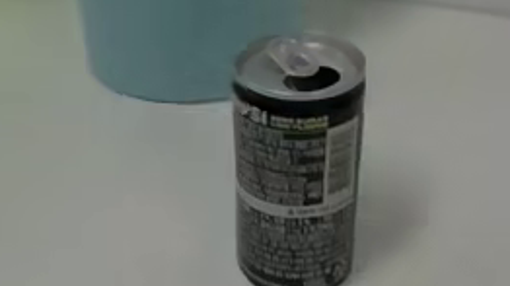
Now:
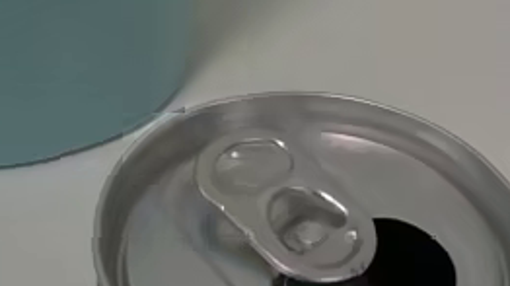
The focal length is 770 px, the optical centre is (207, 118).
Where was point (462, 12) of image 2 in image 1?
[477, 42]
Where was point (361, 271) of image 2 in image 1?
[310, 74]
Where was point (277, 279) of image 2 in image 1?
[285, 75]
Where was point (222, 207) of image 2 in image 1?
[272, 57]
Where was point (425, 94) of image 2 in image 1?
[435, 85]
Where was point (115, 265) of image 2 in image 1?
[237, 68]
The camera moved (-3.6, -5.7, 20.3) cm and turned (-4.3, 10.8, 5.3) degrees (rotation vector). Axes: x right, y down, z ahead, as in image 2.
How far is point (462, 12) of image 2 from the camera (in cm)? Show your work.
In image 1: (477, 42)
Lens distortion: small
With the camera's turn undone = (477, 42) rotated by (4.3, -10.8, -5.3) degrees = (314, -30)
Parallax in x = 314 - 462 = -148 px
Pixels from centre = 314 - 207 = 107 px
Depth = (focal length × move right - pixels from centre × move ahead) / parallax = (770 × (-3.6) - 107 × 20.3) / (-148) = (-2772 - 2172.1) / (-148) = -4944.1 / (-148) = 33.4 cm
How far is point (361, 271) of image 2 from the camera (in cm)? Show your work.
In image 1: (310, 74)
Lens distortion: small
With the camera's turn undone = (310, 74) rotated by (4.3, -10.8, -5.3) degrees = (157, 13)
Parallax in y = 13 - 271 = -258 px
Pixels from centre = 13 - 118 = -105 px
Depth = (focal length × move down - pixels from centre × move ahead) / parallax = (770 × (-5.7) - (-105) × 20.3) / (-258) = (-4389 - (-2131.5)) / (-258) = -2257.5 / (-258) = 8.8 cm
